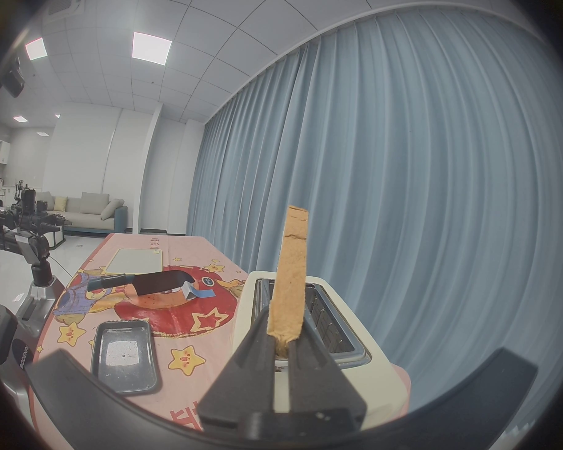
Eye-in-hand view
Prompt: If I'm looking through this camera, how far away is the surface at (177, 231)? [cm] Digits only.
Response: 335.4

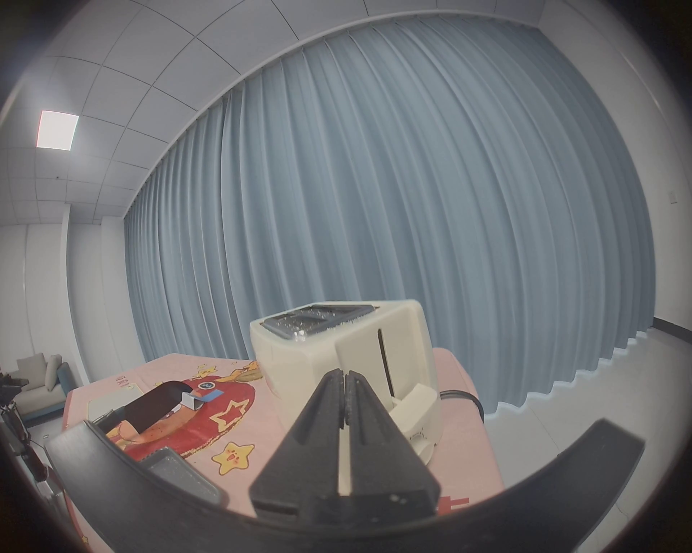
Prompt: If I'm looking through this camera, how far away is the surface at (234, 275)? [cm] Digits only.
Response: 106.9

